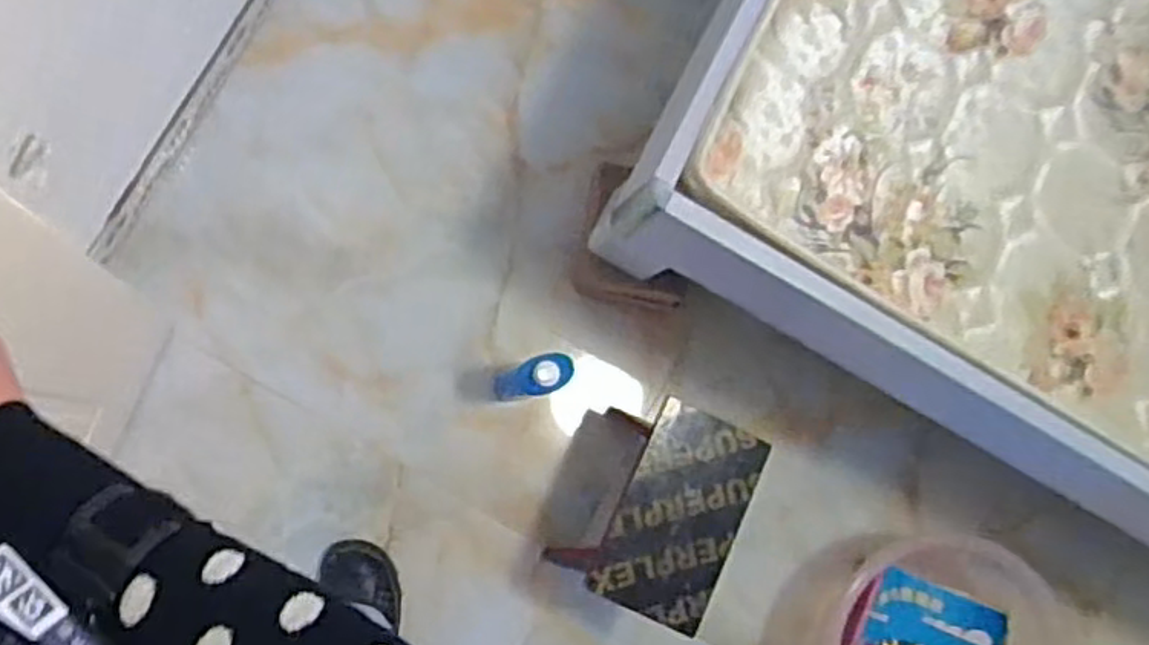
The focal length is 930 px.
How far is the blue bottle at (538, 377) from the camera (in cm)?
126.7
